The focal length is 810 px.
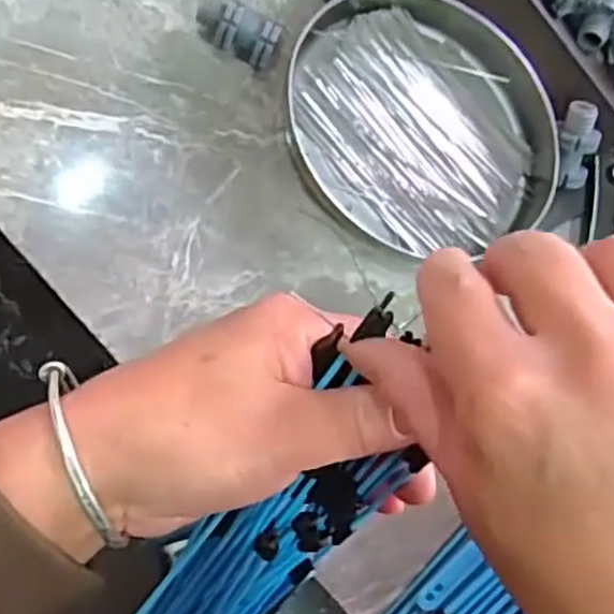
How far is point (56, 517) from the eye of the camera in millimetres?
224

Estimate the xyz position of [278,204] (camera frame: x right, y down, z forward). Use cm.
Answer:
(-1.4, -4.9, 38.7)

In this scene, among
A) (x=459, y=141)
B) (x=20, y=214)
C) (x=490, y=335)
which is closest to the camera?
(x=490, y=335)

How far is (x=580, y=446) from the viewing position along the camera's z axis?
0.560 ft

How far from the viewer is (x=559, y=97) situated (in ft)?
1.307

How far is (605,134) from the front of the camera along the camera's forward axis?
15.89 inches

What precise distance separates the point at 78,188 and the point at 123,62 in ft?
0.203

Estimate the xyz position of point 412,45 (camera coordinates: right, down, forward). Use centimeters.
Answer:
(5.1, -12.6, 39.8)

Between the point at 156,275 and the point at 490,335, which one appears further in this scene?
the point at 156,275

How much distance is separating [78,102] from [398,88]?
0.493 feet

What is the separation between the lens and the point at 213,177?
381 mm

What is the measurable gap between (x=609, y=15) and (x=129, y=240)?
0.838ft

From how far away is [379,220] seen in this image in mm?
395

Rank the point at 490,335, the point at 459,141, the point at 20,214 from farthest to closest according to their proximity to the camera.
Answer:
the point at 459,141 > the point at 20,214 > the point at 490,335

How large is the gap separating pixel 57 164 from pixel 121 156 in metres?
0.029

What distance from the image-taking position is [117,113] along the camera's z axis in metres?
0.375

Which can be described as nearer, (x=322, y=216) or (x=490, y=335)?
(x=490, y=335)

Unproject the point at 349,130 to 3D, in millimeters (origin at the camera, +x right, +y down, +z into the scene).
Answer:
(20, -84, 389)

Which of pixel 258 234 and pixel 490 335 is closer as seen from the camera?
pixel 490 335

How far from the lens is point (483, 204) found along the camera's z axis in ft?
1.298

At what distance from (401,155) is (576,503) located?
0.817 ft

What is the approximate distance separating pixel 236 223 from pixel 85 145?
7.7 cm

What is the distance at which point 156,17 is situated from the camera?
380 mm
